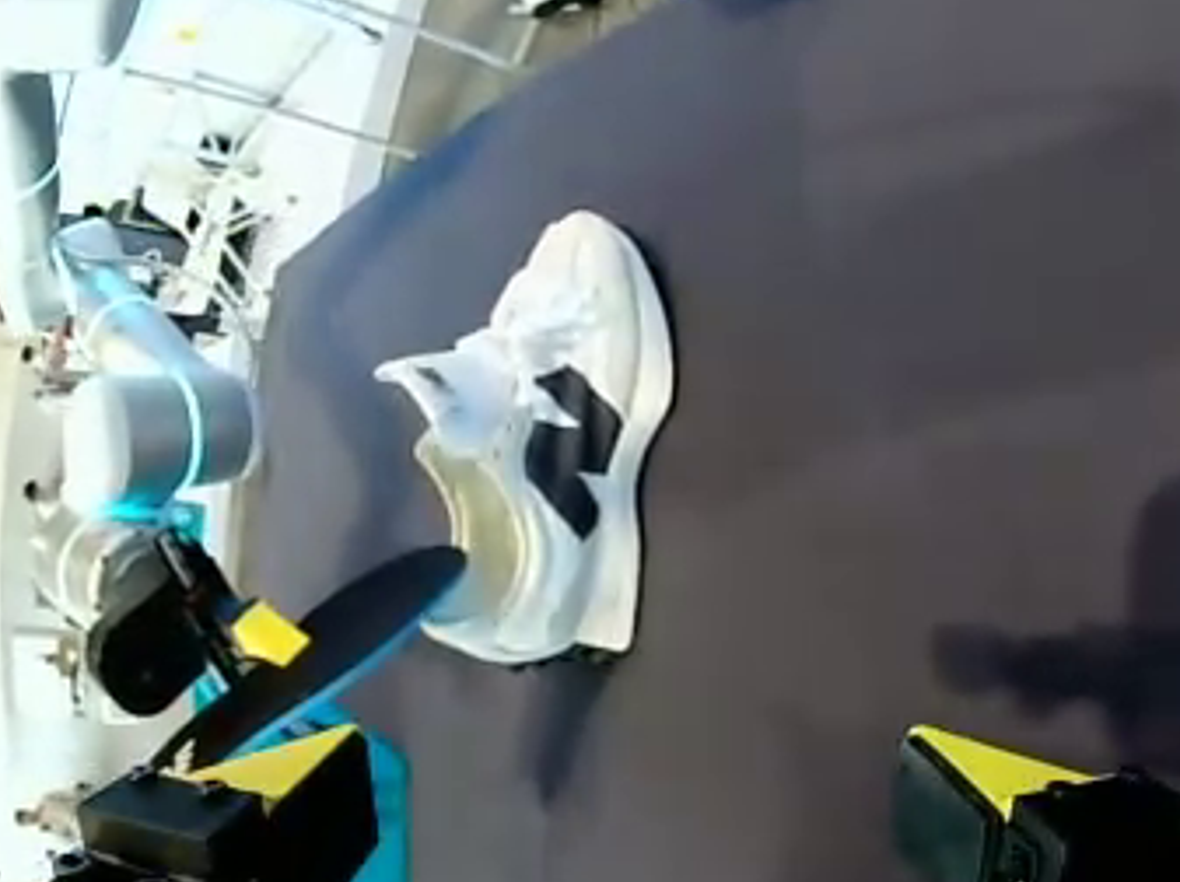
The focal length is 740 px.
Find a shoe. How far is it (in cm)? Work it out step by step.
Position in the image: (547, 407)
Opposite edges: (508, 281), (579, 645)
Size in pixels = sqrt((579 - 508)^2 + (645 - 281)^2) = 371 px
Real size ≈ 22.7 cm
Distance = focal length * real size / size in pixels = 740 * 22.7 / 371 = 45.3 cm
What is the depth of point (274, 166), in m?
3.799
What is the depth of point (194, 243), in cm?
372.5
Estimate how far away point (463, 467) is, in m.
0.422
